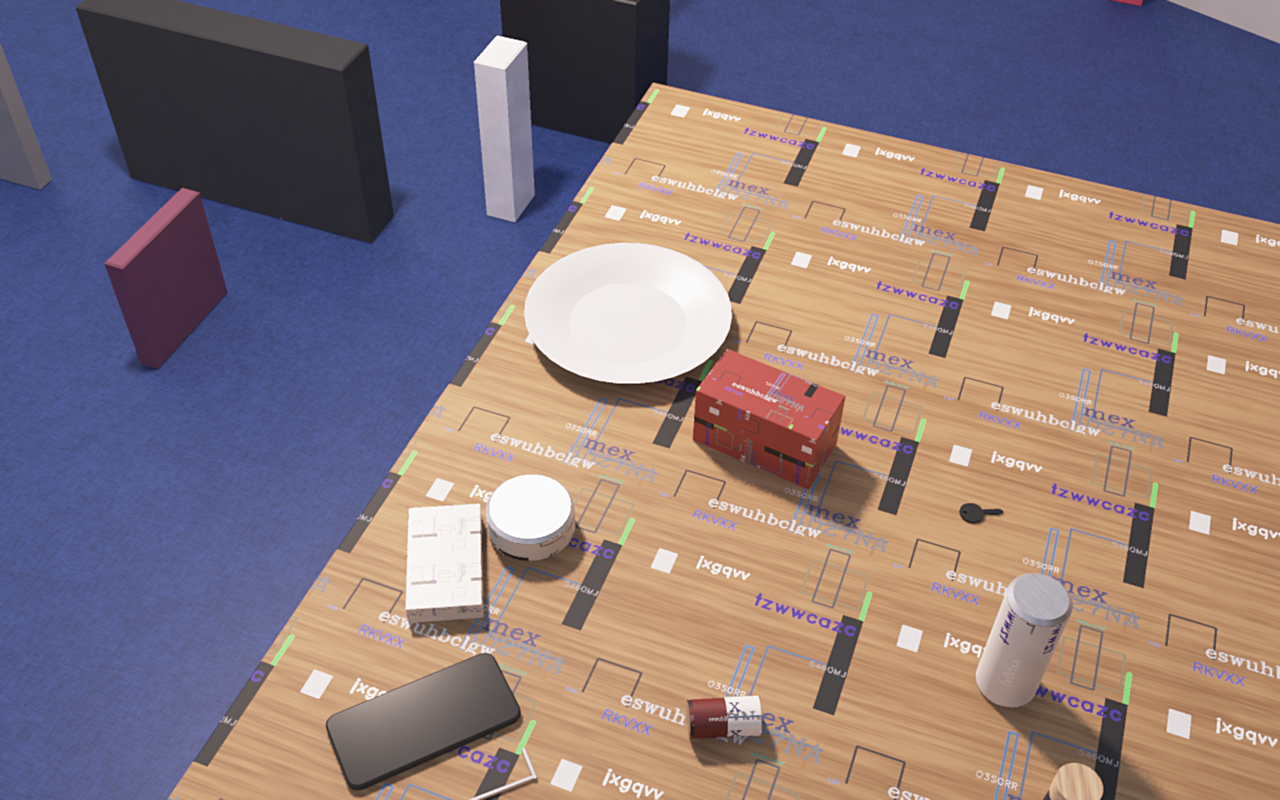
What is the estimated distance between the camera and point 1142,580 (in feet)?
4.079

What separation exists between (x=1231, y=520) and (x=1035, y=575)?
339 millimetres

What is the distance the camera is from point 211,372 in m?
2.695

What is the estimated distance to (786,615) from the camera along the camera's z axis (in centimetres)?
120.8

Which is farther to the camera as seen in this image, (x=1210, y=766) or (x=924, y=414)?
(x=924, y=414)

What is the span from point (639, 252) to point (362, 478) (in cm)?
115.5

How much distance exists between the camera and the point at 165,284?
2.641 m

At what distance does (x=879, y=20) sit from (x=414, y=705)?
119.64 inches

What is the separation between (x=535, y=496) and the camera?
4.121 feet

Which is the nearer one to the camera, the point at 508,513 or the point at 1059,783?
the point at 1059,783

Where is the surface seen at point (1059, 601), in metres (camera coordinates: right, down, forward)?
(0.342, 0.164, 1.062)

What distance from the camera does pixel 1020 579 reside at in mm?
1077

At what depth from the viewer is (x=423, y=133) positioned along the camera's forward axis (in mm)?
3291

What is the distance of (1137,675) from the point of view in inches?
46.09

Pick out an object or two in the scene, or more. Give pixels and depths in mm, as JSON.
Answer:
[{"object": "box", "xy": [767, 418], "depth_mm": 1277}, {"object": "phone", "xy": [421, 720], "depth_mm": 1118}]

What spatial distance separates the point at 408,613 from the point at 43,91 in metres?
2.767

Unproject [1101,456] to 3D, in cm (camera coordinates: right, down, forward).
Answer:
(47.8, 5.9, 135.1)

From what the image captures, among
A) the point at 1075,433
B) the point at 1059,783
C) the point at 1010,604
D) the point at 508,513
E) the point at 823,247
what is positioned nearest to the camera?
the point at 1059,783
